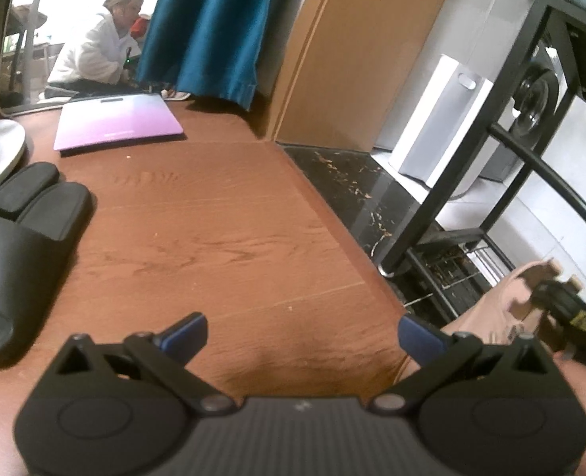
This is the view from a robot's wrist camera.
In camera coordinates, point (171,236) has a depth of 336 millimeters.
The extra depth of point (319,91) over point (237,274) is 220 millimeters.
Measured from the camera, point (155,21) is 476 millimeters away.
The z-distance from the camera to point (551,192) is 1073 millimeters.
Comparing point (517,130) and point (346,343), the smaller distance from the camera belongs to point (346,343).
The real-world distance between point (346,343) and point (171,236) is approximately 238 millimeters.
